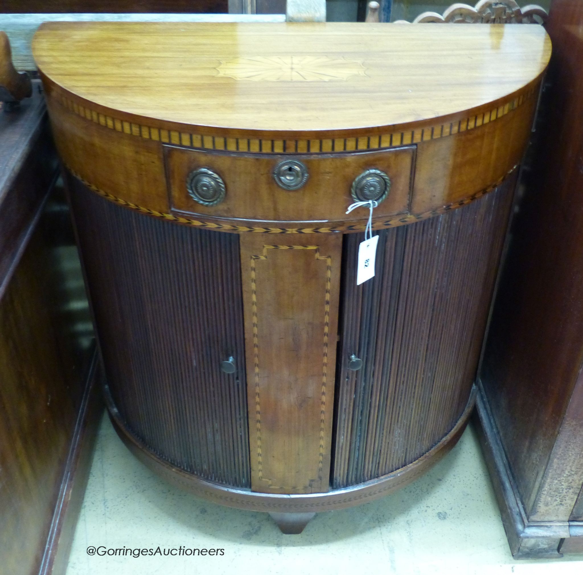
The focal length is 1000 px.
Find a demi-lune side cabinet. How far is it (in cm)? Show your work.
Location: (285, 243)
Opposite edges: (285, 530), (295, 26)
Apparent size = sqrt((295 - 285)**2 + (530 - 26)**2) = 504 px
Actual size ~ 71.2 cm
Depth = focal length * actual size / apparent size = 1000 * 71.2 / 504 = 141.3 cm
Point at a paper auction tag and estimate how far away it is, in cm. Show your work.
Location: (367, 259)
Opposite edges: (359, 284), (371, 237)
Apparent size = sqrt((371 - 359)**2 + (284 - 237)**2) = 49 px
Actual size ~ 6.6 cm
Depth = focal length * actual size / apparent size = 1000 * 6.6 / 49 = 134.7 cm
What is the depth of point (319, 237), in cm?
132.0
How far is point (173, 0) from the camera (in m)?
1.850
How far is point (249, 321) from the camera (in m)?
1.411
